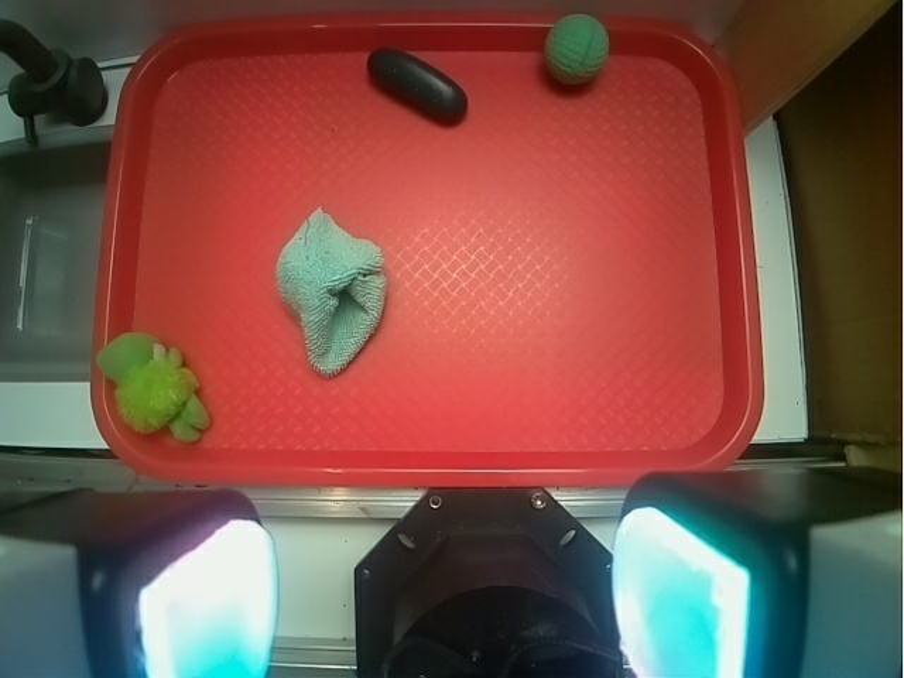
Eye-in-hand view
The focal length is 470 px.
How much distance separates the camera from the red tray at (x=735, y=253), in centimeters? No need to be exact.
28cm
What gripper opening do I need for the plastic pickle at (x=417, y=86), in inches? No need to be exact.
1in
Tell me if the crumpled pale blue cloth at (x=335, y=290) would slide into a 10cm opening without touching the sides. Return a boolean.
True
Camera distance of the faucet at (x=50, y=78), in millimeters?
282mm
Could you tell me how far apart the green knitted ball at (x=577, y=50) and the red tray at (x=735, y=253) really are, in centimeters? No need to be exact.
16cm
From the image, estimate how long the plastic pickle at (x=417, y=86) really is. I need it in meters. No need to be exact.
0.07m
